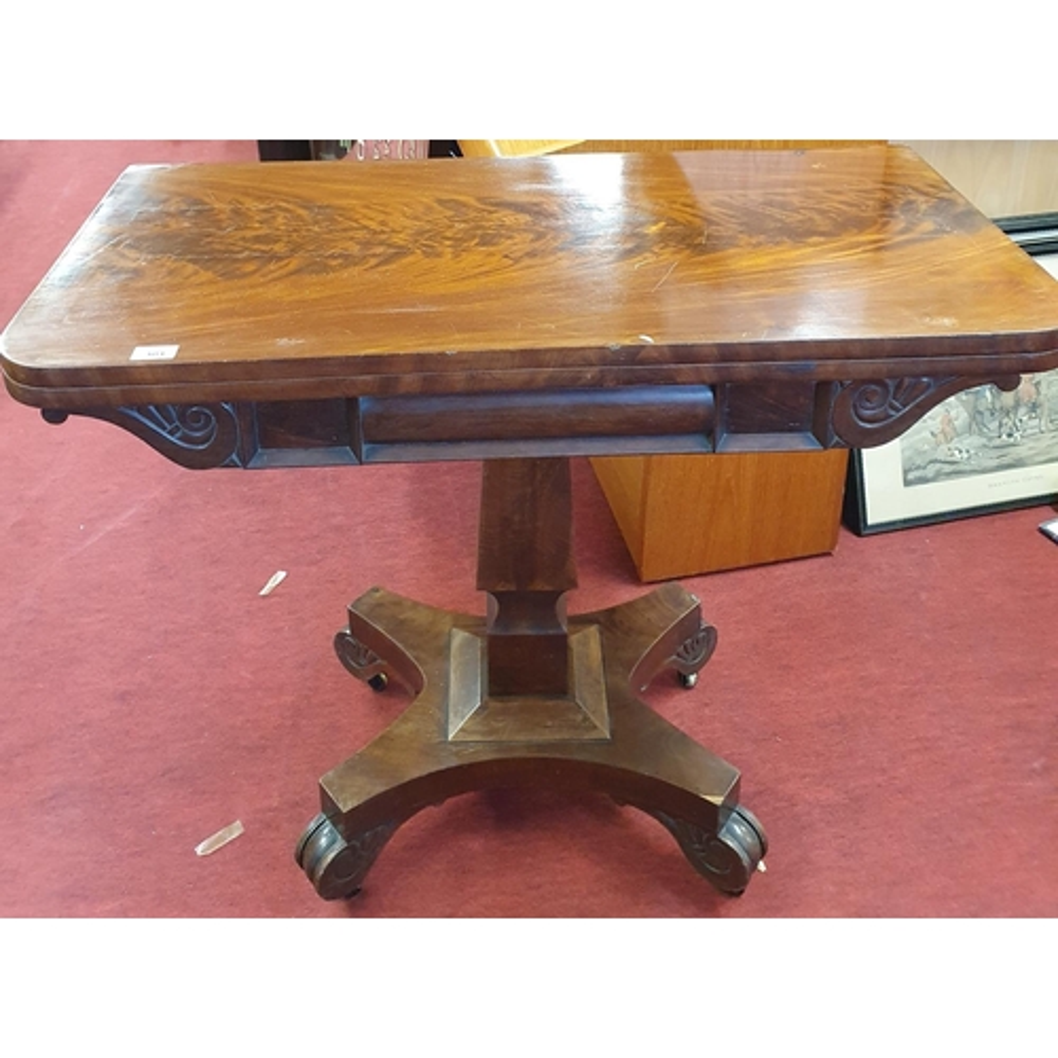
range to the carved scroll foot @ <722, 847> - 193 centimetres
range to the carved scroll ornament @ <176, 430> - 165 centimetres
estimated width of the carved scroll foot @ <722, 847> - 9 centimetres
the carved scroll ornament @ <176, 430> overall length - 18 centimetres
